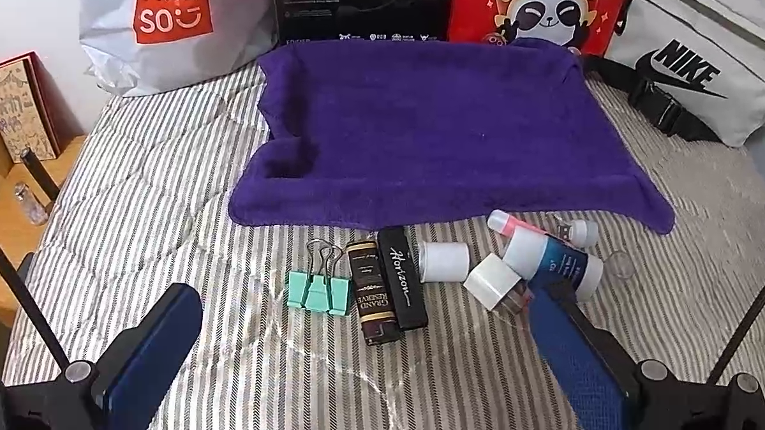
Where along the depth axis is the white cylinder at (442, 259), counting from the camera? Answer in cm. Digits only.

25.8

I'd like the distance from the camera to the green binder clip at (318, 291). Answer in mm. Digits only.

258

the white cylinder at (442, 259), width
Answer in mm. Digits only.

35

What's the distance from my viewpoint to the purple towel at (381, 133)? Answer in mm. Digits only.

369

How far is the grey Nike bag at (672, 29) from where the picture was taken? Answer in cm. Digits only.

37.0

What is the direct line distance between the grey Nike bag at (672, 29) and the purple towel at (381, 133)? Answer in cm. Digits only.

41.5

